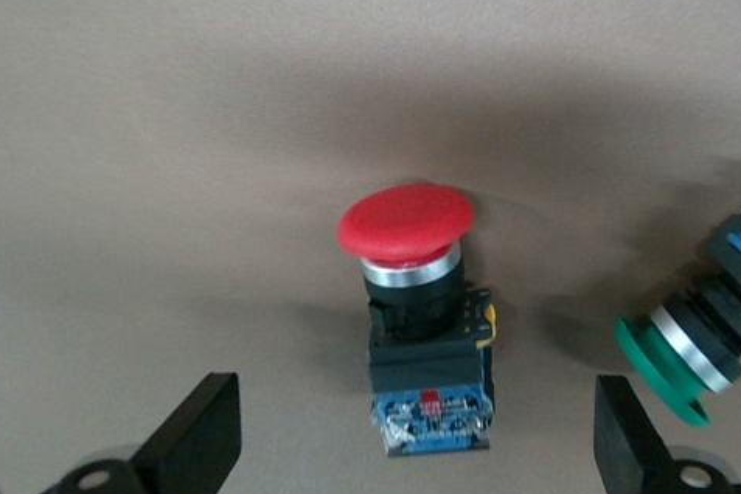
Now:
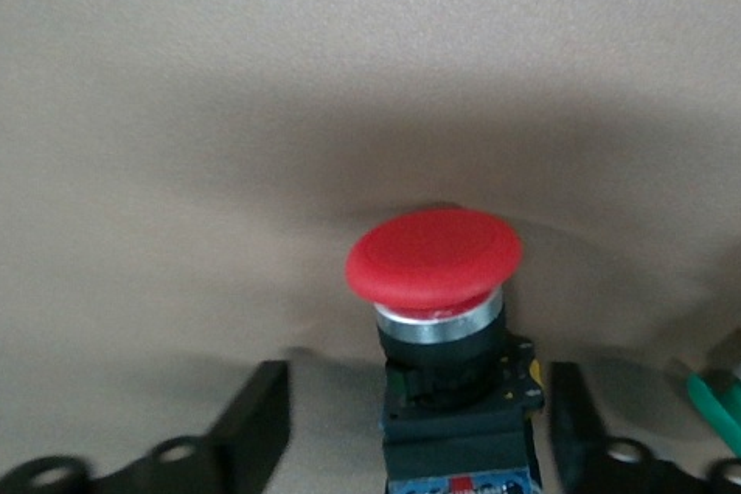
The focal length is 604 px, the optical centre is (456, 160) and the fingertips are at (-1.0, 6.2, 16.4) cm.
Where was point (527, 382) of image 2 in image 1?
[480, 320]
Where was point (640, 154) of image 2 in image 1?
[578, 139]
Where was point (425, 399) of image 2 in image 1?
[399, 330]
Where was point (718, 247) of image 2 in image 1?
[642, 216]
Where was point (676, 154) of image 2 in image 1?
[607, 139]
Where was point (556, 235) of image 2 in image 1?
[509, 205]
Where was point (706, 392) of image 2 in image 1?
[625, 331]
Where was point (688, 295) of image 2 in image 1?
[617, 255]
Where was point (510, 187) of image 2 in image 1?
[472, 166]
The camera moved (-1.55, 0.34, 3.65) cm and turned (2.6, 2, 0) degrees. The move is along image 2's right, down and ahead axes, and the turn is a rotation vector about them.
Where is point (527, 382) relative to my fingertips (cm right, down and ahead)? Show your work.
Same point in image 1: (480, 320)
Lens distortion: small
With the camera's turn undone = (480, 320) rotated by (-2.6, -2, 0) degrees = (459, 350)
Parallax in x = 459 - 527 = -68 px
Pixels from centre = 459 - 456 = 3 px
Depth = (focal length * move right - pixels from centre * move ahead) / parallax = (604 * (-1.55) - 3 * 3.65) / (-68) = (-936.2 - 10.95) / (-68) = -947.15 / (-68) = 13.9 cm
Right of the camera = (x - centre x) * depth / focal length = (527 - 456) * 13.9 / 604 = 1.6 cm
Down from the camera = (y - centre y) * depth / focal length = (382 - 160) * 13.9 / 604 = 5.1 cm
From the fingertips = (right, down, depth) - fingertips = (1.6, 5.1, 13.9) - (-1.0, 6.2, 16.4) = (2.6, -1.1, -2.5) cm
Would the fingertips close on that exact spot? maybe
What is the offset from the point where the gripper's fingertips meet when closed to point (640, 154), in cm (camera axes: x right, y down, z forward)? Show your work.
Same point in image 1: (578, 139)
Lens distortion: small
With the camera's turn undone = (578, 139) rotated by (-2.6, -2, 0) degrees = (556, 166)
Parallax in x = 556 - 640 = -84 px
Pixels from centre = 556 - 456 = 100 px
Depth = (focal length * move right - pixels from centre * move ahead) / parallax = (604 * (-1.55) - 100 * 3.65) / (-84) = (-936.2 - 365) / (-84) = -1301.2 / (-84) = 15.5 cm
Right of the camera = (x - centre x) * depth / focal length = (640 - 456) * 15.5 / 604 = 4.7 cm
Down from the camera = (y - centre y) * depth / focal length = (154 - 160) * 15.5 / 604 = -0.2 cm
From the fingertips = (right, down, depth) - fingertips = (4.7, -0.2, 15.5) - (-1.0, 6.2, 16.4) = (5.7, -6.4, -0.9) cm
Would the fingertips close on that exact spot? no
